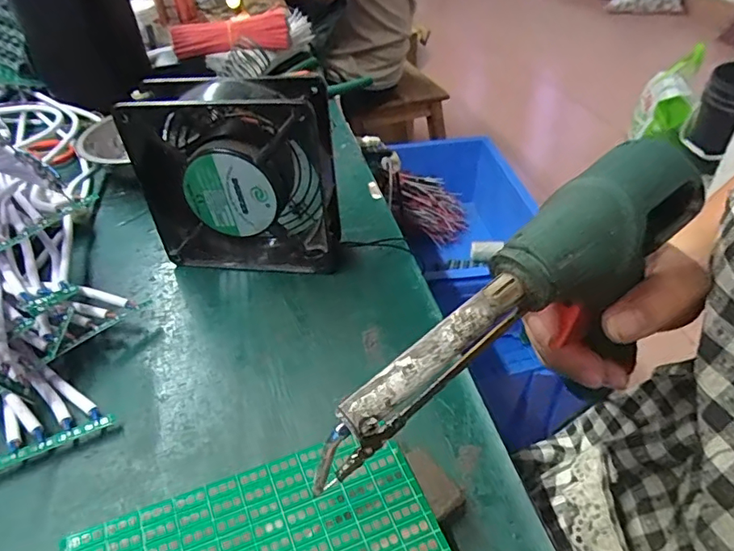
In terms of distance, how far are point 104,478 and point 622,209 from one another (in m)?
0.250

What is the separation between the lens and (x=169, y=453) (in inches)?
9.29

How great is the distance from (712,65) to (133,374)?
8.137ft

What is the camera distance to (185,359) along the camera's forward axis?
282 mm

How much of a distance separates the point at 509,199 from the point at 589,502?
1066 mm

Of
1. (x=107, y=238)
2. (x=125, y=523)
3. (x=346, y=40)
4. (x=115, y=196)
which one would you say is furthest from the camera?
(x=346, y=40)

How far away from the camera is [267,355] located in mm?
280

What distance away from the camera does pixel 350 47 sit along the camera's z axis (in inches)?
45.83

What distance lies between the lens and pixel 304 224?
1.184 ft

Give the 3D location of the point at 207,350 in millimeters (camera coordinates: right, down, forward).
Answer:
(-94, 44, 288)

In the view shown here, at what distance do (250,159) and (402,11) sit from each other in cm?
106.1

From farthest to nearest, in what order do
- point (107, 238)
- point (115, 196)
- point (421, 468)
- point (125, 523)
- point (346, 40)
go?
point (346, 40), point (115, 196), point (107, 238), point (421, 468), point (125, 523)

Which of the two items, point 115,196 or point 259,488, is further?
point 115,196

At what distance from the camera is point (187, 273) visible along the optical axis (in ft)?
1.132

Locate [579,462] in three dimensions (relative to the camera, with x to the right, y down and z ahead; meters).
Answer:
(0.121, 0.107, 0.300)

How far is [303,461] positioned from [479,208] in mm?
1104

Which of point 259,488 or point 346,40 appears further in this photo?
point 346,40

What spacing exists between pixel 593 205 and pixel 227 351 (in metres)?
0.201

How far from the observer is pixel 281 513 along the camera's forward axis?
19.0cm

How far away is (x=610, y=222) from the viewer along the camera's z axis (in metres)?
0.193

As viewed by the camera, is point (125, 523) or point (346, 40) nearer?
point (125, 523)

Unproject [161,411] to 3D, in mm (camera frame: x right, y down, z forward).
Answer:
(-109, 72, 255)

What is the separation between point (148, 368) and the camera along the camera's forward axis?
10.96 inches
